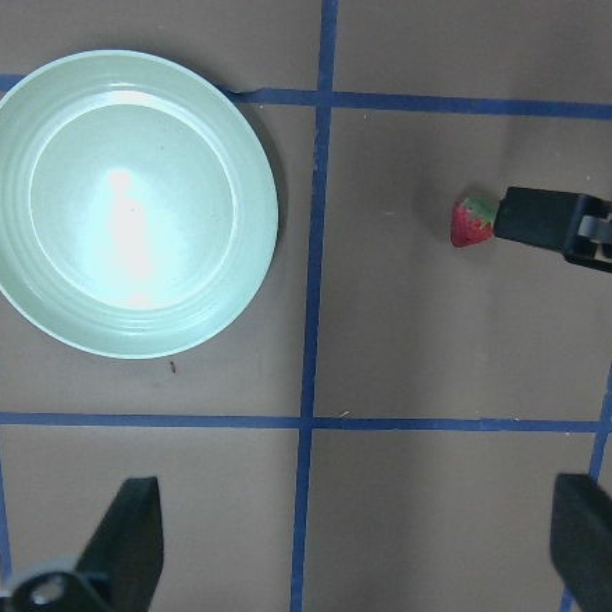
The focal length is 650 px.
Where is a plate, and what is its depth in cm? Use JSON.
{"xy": [123, 188], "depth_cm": 43.2}
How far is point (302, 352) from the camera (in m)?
0.481
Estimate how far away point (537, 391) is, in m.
0.503
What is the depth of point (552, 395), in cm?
50.5
